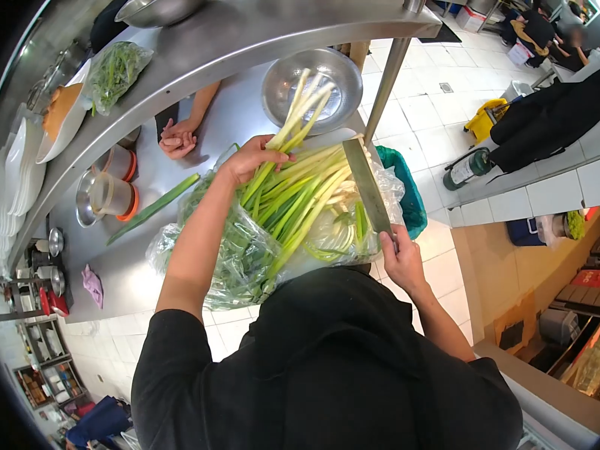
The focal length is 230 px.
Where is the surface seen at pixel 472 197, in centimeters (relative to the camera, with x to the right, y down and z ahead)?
(110.2, -17.0, 117.0)

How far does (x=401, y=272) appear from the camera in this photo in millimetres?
396

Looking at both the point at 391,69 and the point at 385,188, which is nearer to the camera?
the point at 391,69

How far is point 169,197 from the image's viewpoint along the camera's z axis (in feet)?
2.206

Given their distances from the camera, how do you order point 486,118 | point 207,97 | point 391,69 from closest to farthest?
point 391,69, point 207,97, point 486,118

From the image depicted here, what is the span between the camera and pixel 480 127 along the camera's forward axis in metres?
1.217

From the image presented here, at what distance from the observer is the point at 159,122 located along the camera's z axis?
67.0cm

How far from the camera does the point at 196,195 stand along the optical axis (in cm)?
56.2

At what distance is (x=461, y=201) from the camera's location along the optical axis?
1348mm

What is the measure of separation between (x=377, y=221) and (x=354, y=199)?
157mm

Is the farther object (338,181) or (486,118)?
(486,118)

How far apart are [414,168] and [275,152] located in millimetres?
1307

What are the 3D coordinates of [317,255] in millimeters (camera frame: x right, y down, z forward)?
(44, 77, 583)

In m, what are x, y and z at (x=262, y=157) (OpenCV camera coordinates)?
(-0.076, -0.134, 0.442)

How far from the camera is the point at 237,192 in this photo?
49.9cm

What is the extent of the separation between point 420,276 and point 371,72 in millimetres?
1786

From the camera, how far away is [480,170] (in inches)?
36.37

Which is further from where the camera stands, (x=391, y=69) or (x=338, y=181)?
(x=338, y=181)

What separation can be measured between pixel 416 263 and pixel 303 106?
364 millimetres

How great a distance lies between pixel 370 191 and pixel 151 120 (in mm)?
944

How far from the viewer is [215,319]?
1.499 metres

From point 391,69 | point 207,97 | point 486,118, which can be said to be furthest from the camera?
point 486,118

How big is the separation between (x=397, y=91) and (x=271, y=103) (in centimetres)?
139.8
